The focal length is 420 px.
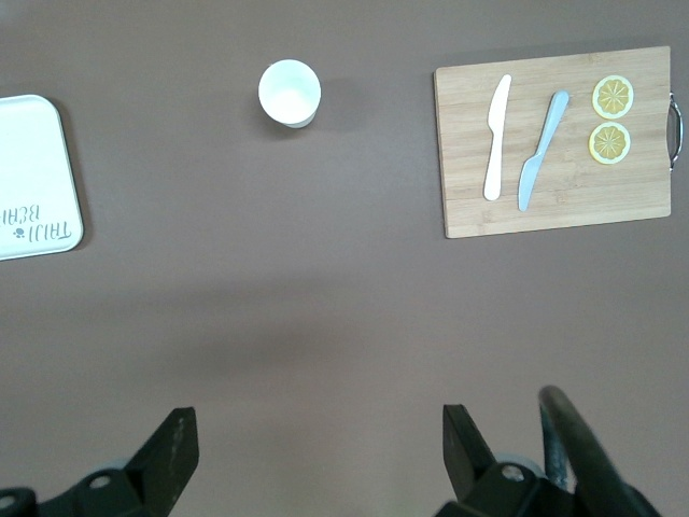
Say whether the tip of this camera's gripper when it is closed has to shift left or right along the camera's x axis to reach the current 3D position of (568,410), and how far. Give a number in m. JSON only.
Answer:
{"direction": "right", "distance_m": 0.078}

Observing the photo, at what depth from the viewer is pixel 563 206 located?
597 mm

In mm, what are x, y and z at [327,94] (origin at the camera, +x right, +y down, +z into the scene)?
(-27, -235, 589)

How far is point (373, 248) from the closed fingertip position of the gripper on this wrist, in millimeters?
458

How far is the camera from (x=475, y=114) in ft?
1.91

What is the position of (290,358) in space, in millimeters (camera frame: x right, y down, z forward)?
(-86, 148, 629)

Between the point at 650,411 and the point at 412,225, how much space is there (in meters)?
0.48

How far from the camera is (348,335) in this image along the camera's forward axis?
0.63m

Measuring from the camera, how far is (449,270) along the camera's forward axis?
24.30 inches

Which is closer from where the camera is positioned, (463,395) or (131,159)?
(131,159)

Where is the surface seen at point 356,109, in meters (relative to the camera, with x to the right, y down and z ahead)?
(0.014, -0.215, 0.592)

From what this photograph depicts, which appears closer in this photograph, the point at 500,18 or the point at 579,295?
the point at 500,18

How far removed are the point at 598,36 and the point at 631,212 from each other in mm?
255

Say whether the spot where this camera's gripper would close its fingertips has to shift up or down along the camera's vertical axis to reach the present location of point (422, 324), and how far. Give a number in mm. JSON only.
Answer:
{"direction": "down", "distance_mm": 37}

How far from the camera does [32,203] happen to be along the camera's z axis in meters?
0.60

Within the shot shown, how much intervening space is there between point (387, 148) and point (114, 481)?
551mm

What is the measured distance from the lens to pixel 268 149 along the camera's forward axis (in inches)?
23.48

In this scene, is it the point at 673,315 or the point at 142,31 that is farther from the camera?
the point at 673,315

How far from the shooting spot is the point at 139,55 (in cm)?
57.9

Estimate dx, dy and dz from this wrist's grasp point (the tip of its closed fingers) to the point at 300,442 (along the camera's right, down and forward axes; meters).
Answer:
(-0.061, 0.223, 0.481)

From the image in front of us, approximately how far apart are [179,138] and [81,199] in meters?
0.17

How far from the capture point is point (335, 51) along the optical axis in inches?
22.94

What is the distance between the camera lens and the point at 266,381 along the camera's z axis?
24.92 inches

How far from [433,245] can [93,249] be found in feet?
1.64

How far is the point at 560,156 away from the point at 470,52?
19.4 cm
